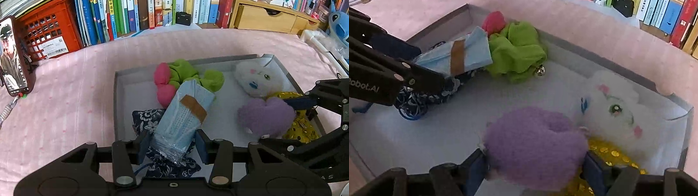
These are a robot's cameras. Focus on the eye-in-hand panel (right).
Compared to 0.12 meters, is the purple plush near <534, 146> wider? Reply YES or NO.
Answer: NO
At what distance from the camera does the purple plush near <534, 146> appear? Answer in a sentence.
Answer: I'd say 0.120 meters.
